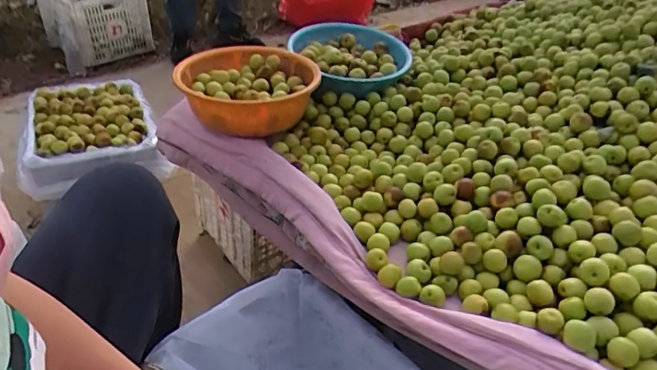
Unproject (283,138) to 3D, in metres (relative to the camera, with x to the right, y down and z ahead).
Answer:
(-0.086, -0.089, 0.966)

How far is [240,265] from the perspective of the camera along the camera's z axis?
3.822 ft

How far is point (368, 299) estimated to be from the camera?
2.251ft

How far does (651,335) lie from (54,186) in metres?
1.076

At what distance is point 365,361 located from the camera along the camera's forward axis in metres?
0.788

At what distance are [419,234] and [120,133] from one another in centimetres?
86.0

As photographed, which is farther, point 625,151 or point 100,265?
point 625,151

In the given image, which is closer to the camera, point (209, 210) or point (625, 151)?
point (625, 151)

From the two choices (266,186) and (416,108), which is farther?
(416,108)

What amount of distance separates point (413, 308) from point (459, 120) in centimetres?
39.5

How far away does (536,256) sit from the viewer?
67.5cm

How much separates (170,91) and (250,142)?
4.975ft

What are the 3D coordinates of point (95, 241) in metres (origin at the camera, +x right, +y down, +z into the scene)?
(-0.284, 0.069, 0.609)

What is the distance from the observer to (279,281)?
2.731 ft

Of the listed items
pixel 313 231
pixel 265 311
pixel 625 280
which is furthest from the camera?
pixel 265 311

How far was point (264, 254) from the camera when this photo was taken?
1.113 metres

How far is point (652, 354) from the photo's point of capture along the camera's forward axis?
22.03 inches

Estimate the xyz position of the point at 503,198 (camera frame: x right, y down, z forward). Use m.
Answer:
(0.259, 0.019, 0.741)

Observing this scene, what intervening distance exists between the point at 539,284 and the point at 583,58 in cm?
53.4

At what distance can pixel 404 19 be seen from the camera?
1.929 metres

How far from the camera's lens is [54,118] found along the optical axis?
1291mm

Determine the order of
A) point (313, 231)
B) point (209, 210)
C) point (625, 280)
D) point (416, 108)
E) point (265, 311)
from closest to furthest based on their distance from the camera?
1. point (625, 280)
2. point (313, 231)
3. point (265, 311)
4. point (416, 108)
5. point (209, 210)

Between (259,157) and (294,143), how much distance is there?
107 mm
